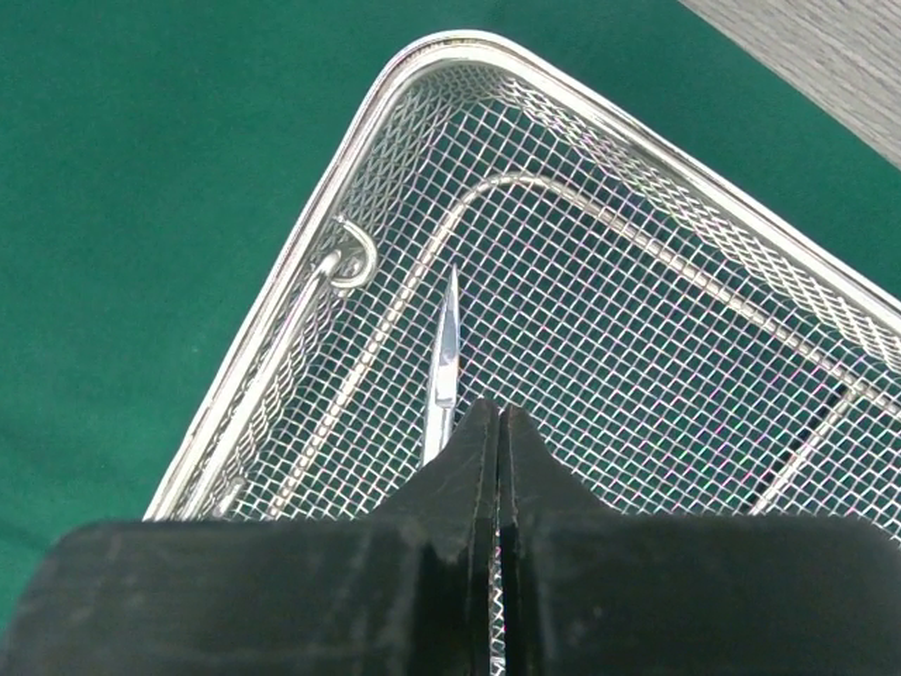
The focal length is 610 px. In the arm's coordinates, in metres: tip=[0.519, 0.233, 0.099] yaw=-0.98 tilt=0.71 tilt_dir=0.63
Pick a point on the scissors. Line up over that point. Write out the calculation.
Scissors: at (445, 351)
Going straight down, the gripper lands at: (507, 361)
Error right in the picture ≈ -0.022 m
Error up in the picture ≈ 0.004 m
Picture right, in the arm's axes = (cos(yaw), sin(yaw)) = (cos(-0.98), sin(-0.98)) = (0.557, -0.830)
Picture up, in the arm's axes = (-sin(yaw), cos(yaw)) = (0.830, 0.557)
Move = error right × picture right + error up × picture up = -0.022 × (0.557, -0.830) + 0.004 × (0.830, 0.557) = (-0.009, 0.020) m
New position = tip + move = (0.519, 0.233) + (-0.009, 0.020) = (0.510, 0.253) m
Length of the move = √((-0.009)² + 0.020²) = 0.022 m
Lined up to begin with (within 0.02 m)? 0.022 ≥ 0.02, so no
